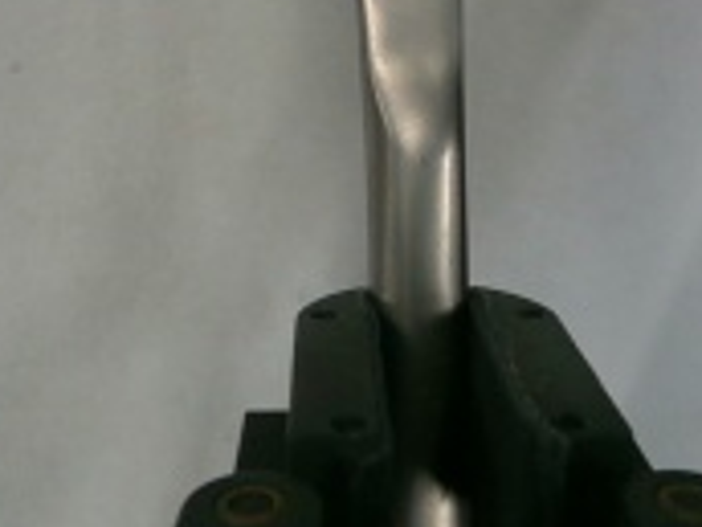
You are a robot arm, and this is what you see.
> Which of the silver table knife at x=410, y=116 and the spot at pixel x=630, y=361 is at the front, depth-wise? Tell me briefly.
The silver table knife at x=410, y=116, I think.
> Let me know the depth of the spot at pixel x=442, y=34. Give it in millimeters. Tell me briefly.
Approximately 91 mm.
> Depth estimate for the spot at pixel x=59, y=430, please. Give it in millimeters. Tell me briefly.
138 mm from the camera.
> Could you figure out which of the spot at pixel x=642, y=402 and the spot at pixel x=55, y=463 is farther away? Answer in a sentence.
My answer is the spot at pixel x=642, y=402.
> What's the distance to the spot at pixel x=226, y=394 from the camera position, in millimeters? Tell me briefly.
Around 144 mm.
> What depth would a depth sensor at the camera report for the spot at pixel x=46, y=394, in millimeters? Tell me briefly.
Depth: 137 mm.
